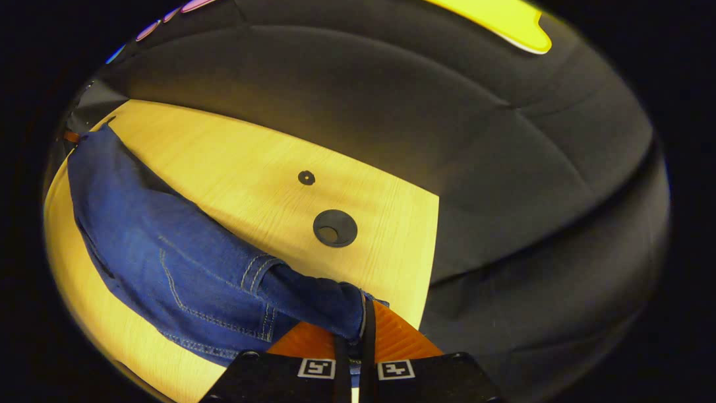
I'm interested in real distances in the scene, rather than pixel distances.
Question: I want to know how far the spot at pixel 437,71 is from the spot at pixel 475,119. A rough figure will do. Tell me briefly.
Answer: They're about 8cm apart.

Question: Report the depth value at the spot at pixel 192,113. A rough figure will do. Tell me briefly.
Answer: 35cm or so.

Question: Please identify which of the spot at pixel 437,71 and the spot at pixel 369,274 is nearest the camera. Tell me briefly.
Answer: The spot at pixel 437,71 is closest.

